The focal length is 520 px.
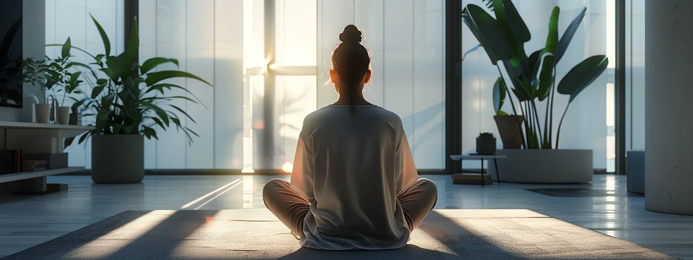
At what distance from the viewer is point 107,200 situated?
3.02 m

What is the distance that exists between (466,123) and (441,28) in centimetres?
101

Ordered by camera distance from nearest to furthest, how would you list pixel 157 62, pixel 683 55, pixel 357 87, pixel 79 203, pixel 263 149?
pixel 357 87, pixel 683 55, pixel 79 203, pixel 157 62, pixel 263 149

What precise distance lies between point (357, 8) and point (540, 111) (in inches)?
83.1

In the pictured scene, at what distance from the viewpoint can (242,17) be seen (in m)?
5.25

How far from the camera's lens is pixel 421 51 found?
5.29 m

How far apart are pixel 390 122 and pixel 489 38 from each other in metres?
3.15

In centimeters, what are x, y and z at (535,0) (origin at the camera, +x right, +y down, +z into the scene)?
(191, -131, 528)

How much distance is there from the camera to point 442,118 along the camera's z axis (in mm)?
5305

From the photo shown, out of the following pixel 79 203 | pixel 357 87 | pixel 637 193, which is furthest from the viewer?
pixel 637 193

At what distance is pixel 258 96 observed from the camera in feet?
17.3

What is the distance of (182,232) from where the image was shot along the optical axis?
187 cm

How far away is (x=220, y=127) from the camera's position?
5250 mm

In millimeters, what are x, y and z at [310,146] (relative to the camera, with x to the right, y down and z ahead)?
(-99, 45, 1423)

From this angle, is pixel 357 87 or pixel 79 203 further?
pixel 79 203

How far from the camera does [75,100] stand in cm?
496

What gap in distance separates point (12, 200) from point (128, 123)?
1298 millimetres

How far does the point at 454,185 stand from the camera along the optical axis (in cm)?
408

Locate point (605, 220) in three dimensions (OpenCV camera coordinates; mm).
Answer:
(1128, 396, 2275)

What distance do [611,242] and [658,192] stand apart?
1105mm

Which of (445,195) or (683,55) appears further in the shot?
(445,195)

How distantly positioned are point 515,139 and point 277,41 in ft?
8.15

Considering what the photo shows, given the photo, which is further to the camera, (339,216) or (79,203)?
(79,203)
